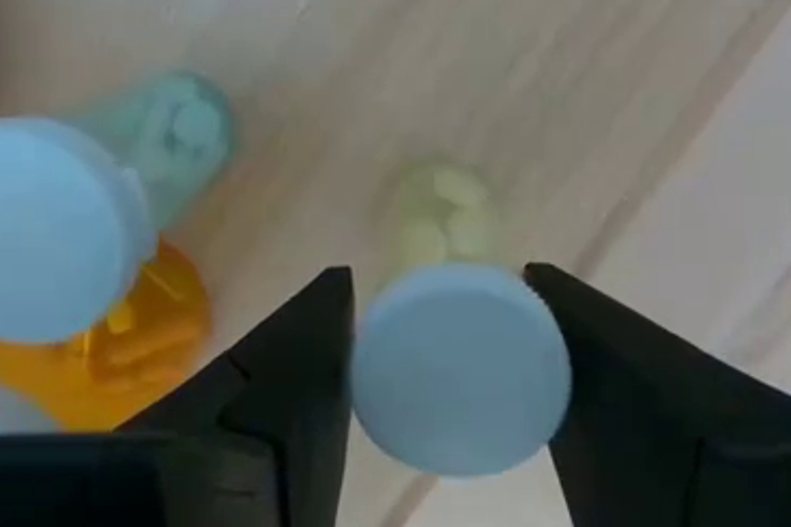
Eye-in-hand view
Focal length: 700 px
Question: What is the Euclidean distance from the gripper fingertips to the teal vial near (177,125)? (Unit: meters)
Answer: 0.055 meters

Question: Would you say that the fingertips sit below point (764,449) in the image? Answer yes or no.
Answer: No

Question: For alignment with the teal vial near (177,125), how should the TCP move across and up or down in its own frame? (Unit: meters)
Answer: 0.045 meters to the left, then 0.022 meters up

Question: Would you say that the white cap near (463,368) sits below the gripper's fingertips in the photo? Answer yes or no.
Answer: Yes

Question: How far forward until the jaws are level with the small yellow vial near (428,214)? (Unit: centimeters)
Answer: 2.9 centimeters

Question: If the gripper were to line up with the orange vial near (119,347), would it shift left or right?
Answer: Left

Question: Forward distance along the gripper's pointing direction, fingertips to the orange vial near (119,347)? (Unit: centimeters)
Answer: 2.3 centimeters

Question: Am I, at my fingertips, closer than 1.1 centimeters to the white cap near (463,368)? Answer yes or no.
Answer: No

